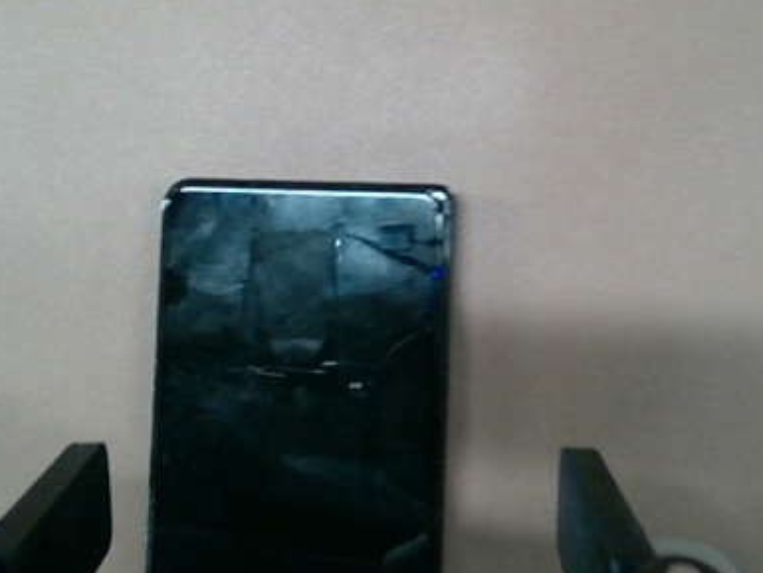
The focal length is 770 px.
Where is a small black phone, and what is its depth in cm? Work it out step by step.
Location: (300, 387)
Edge pixels: (154, 418), (445, 427)
Size in the image = √((445 − 154)² + (427 − 418)²) = 291 px
Actual size ≈ 7.1 cm
Distance from the camera = focal length × actual size ÷ size in the image = 770 × 7.1 ÷ 291 = 18.8 cm
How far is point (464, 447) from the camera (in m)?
0.190
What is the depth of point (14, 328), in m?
0.203
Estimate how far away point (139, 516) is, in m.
0.197
